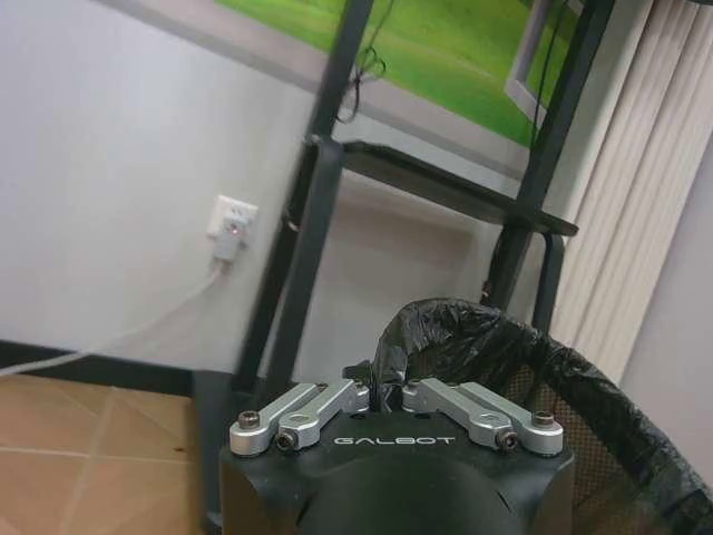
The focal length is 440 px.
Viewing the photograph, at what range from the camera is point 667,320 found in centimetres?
114.0

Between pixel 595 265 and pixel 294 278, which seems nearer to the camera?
pixel 294 278

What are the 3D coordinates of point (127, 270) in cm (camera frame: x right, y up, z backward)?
(-45.4, 1.0, -85.7)

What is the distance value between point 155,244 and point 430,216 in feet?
2.01

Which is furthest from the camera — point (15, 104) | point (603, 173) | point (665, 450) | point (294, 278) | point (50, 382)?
point (603, 173)

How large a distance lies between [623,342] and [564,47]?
2.536 feet

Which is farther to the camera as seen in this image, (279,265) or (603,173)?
(603,173)

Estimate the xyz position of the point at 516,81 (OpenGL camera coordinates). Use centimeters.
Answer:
(38.3, 46.9, -105.7)

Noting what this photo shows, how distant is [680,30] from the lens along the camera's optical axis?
1011mm

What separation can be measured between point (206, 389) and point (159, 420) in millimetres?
112

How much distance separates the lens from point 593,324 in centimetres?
111.0

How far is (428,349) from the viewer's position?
0.25 metres

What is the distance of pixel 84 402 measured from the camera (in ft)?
2.64

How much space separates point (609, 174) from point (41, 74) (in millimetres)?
1176

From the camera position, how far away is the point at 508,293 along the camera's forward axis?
1.04 meters

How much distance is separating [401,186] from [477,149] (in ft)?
0.94

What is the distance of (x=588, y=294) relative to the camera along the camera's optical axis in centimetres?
109.0

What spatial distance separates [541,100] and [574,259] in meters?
0.40

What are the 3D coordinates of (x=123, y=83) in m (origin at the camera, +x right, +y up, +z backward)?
(-0.427, 0.349, -0.787)

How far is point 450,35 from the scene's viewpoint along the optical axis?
0.97 meters

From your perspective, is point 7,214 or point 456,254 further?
point 456,254

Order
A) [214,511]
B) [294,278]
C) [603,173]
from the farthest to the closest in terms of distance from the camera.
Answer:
[603,173]
[294,278]
[214,511]

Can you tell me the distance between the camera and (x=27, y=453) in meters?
0.64
